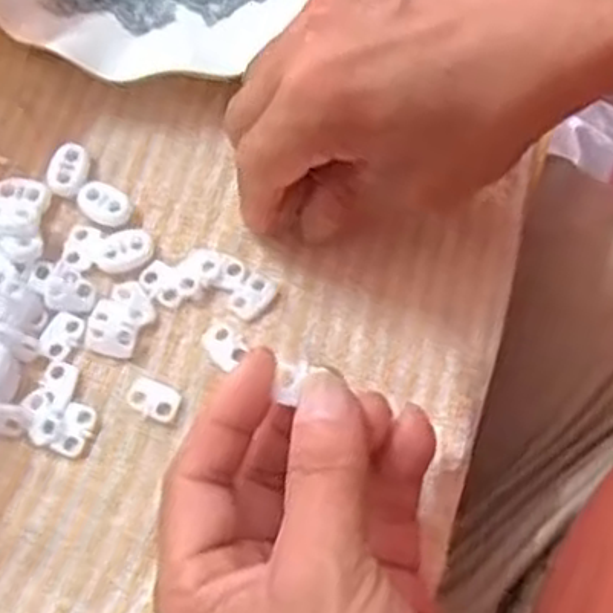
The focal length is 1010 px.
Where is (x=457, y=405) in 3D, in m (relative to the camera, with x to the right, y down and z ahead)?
(0.052, 0.034, 0.357)

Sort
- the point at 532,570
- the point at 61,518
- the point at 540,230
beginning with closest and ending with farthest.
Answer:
1. the point at 61,518
2. the point at 532,570
3. the point at 540,230

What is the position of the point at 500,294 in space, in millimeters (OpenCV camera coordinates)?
(73, -5, 384)

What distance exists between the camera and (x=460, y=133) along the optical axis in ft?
1.028

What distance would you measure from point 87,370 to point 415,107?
5.90 inches

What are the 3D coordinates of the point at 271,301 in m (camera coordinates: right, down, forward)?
(-0.013, -0.002, 0.372)

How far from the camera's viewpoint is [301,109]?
0.311 meters

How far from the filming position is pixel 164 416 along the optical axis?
1.167ft

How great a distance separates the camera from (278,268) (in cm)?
37.8

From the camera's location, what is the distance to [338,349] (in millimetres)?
367

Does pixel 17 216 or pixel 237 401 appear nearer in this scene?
pixel 237 401

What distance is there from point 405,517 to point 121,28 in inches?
9.08

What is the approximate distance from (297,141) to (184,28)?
0.128 meters

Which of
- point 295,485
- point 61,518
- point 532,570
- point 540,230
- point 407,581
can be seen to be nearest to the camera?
point 295,485

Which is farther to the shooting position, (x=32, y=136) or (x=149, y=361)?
(x=32, y=136)

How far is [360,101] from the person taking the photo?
0.306 m

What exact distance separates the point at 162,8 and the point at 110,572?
230mm

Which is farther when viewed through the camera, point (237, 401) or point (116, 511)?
point (116, 511)

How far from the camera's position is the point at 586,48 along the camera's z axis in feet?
0.995

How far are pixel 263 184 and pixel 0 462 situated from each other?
0.132m

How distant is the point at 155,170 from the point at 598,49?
0.176 metres

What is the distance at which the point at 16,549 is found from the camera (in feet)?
1.121

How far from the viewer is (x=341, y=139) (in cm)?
31.5
